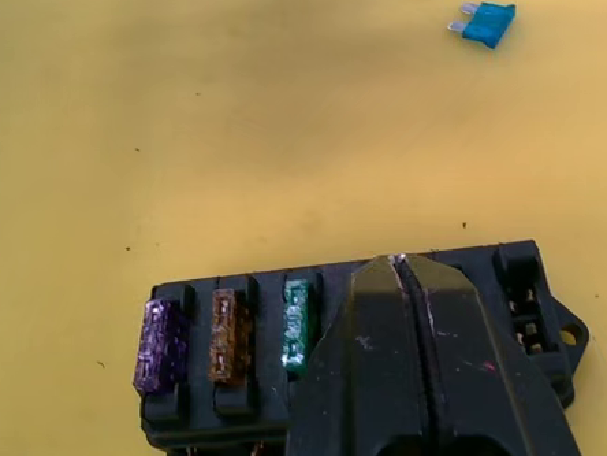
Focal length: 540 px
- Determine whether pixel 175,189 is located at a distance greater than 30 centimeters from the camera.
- nope
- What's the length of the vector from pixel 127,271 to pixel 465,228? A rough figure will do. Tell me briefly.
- I'd say 10 centimeters.
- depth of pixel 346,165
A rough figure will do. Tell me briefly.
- That's 16 centimeters.
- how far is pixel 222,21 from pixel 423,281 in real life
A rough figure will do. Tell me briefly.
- Around 16 centimeters.
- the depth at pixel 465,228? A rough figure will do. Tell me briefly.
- I'd estimate 14 centimeters.
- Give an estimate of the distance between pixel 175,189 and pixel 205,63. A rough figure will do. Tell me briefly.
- Around 5 centimeters.
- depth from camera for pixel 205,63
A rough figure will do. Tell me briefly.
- That's 19 centimeters.
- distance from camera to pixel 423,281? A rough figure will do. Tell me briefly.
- The camera is 8 centimeters from pixel 423,281.
